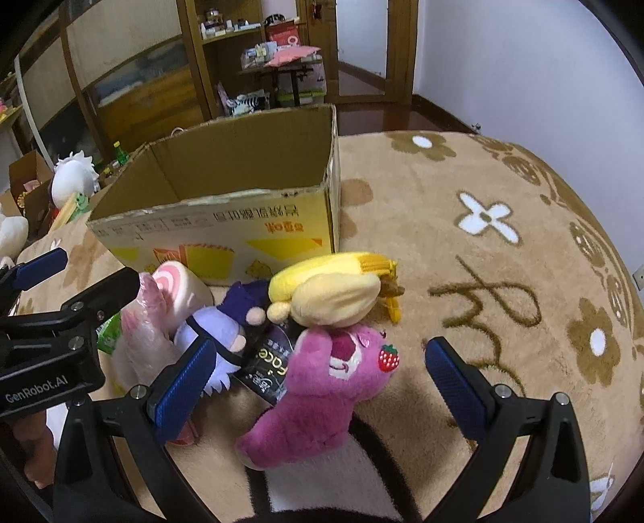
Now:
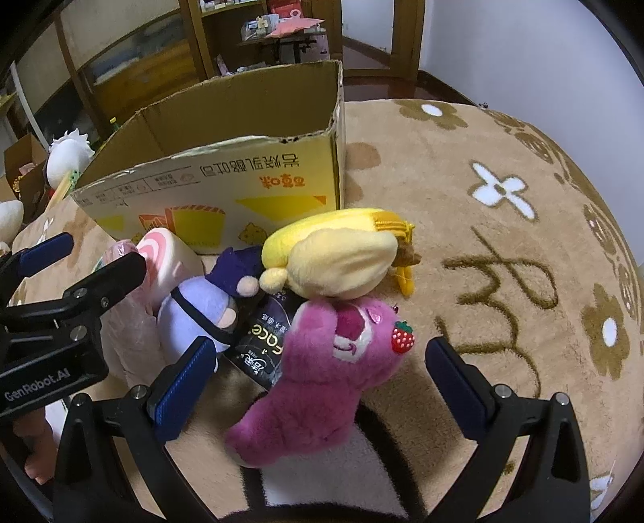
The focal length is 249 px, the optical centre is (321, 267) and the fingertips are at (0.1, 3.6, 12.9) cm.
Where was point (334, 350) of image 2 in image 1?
[330, 369]
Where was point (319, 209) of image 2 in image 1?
[317, 250]
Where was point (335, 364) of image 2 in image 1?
[330, 381]
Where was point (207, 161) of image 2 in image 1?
[219, 209]
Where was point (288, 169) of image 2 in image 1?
[289, 217]
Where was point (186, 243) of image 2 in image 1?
[197, 275]
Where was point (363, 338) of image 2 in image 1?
[354, 359]
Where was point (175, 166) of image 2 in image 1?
[191, 211]
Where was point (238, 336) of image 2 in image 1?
[247, 359]
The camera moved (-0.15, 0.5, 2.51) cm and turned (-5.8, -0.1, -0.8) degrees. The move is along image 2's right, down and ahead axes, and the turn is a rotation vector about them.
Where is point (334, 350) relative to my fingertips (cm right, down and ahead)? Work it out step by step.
In image 1: (330, 369)
Lens distortion: small
With the camera's turn undone = (330, 369) rotated by (5.8, 0.1, 0.8) degrees = (329, 341)
Parallax in y = 341 - 350 = -9 px, too small to triangulate
Depth ≈ 11.1 cm
Right of the camera ≈ 0.6 cm
Down from the camera ≈ 3.9 cm
Offset = (right, down, depth) - fingertips = (0.6, 3.9, 11.1) - (0.1, 3.6, 12.9) = (0.5, 0.3, -1.8) cm
Between the fingers? yes
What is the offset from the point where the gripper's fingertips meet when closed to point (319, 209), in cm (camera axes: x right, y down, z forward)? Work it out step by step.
In image 1: (317, 250)
Lens distortion: too large to triangulate
Depth ≈ 15.2 cm
Right of the camera = (x - centre x) × depth / focal length = (319 - 321) × 15.2 / 249 = -0.1 cm
Down from the camera = (y - centre y) × depth / focal length = (209 - 267) × 15.2 / 249 = -3.5 cm
Offset = (right, down, depth) - fingertips = (-0.1, -3.5, 15.2) - (0.1, 3.6, 12.9) = (-0.2, -7.1, 2.3) cm
Between the fingers? no
